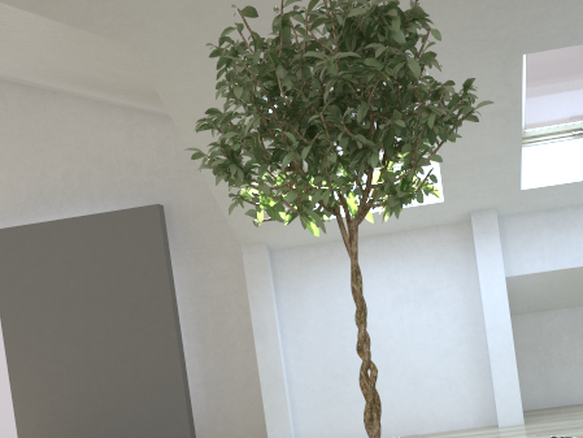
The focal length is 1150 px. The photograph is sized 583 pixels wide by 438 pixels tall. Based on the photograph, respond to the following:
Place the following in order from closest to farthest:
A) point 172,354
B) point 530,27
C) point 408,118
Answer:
point 408,118, point 530,27, point 172,354

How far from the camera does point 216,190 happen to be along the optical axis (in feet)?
28.0

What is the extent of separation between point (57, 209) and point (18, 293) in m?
0.87

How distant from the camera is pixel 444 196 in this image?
8906 mm

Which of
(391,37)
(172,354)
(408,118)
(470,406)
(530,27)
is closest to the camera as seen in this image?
(391,37)

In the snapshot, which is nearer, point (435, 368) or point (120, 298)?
point (435, 368)

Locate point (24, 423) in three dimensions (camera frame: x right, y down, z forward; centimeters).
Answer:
(-243, 184, 1029)

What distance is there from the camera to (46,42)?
24.8 feet

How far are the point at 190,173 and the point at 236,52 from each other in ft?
23.6

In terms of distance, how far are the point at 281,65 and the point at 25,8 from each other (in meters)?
3.55

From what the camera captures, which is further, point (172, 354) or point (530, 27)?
point (172, 354)

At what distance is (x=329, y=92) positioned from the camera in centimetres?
329

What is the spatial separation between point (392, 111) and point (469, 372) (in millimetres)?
6366

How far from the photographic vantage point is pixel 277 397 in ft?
30.5

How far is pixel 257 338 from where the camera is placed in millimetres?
9343

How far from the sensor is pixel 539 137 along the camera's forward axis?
8.91 meters

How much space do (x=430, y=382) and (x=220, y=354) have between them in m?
2.10

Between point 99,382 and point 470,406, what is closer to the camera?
point 470,406

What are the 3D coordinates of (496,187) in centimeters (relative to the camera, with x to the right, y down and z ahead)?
(155, -23, 884)

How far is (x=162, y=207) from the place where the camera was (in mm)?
10405

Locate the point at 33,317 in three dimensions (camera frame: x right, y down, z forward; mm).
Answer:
(-2335, 890, 10344)

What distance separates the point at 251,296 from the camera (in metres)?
9.37

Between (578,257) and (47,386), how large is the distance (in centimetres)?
476
